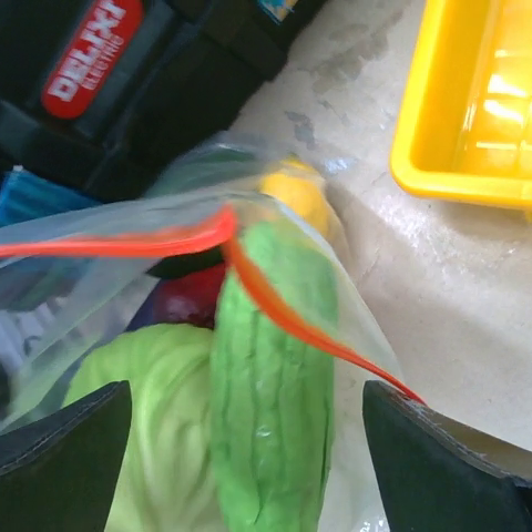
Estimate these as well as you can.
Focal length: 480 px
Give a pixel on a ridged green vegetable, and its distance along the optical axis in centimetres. (270, 388), 15.6 cm
